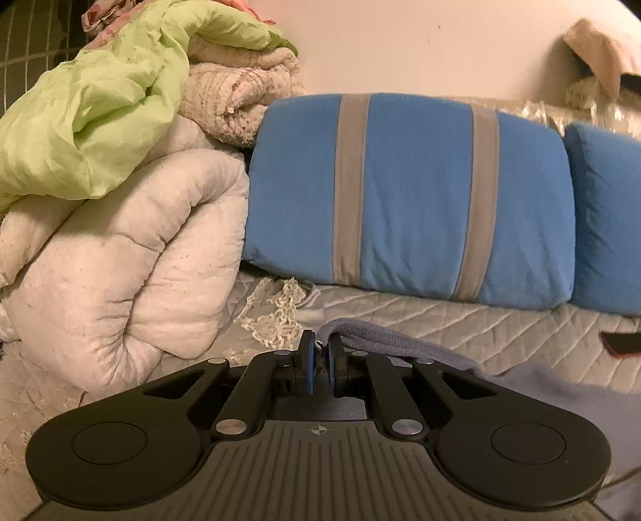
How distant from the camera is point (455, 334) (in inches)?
15.88

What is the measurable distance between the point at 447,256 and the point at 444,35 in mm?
633

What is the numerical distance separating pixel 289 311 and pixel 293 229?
0.435ft

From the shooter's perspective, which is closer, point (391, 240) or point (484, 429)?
point (484, 429)

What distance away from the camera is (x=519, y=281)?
0.396 meters

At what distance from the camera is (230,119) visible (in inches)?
19.37

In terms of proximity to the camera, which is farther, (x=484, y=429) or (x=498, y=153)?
(x=498, y=153)

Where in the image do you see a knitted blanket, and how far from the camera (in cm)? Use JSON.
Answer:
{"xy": [236, 100], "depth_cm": 46.2}

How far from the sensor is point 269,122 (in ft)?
1.615

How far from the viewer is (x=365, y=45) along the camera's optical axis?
25.99 inches

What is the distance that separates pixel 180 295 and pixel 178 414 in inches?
14.27

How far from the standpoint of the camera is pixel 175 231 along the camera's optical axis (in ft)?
1.264

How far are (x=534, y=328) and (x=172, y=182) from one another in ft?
1.871

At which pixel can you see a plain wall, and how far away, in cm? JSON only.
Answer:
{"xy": [421, 48], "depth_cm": 60.6}

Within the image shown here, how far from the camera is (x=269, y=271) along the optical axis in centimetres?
54.1

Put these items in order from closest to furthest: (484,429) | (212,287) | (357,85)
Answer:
(484,429)
(212,287)
(357,85)

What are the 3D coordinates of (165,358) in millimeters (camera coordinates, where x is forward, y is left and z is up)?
(411, 238, -138)

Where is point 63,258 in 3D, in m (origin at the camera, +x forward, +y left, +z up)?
(0.251, 0.293, 0.013)

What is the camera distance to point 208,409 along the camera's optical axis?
73 millimetres
